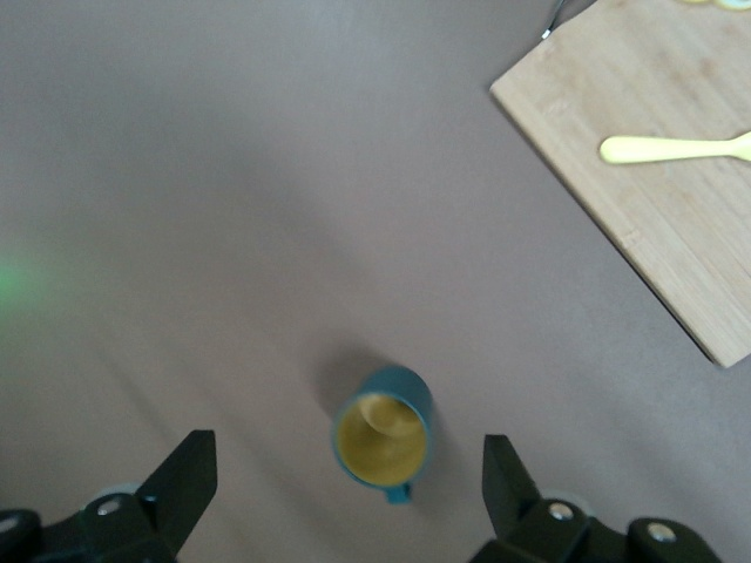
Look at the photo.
[INFO] the cup located at x=383, y=436 ahead of fingertips along the gripper's axis: 28.2 cm
[INFO] the board located at x=656, y=177 alignment move from the tool axis: right: 25.3 cm; up: 13.7 cm
[INFO] the cup located at x=383, y=436 L-R distance from jaws: right: 1.4 cm
[INFO] remaining gripper advance to the board located at x=656, y=177: 24.5 cm
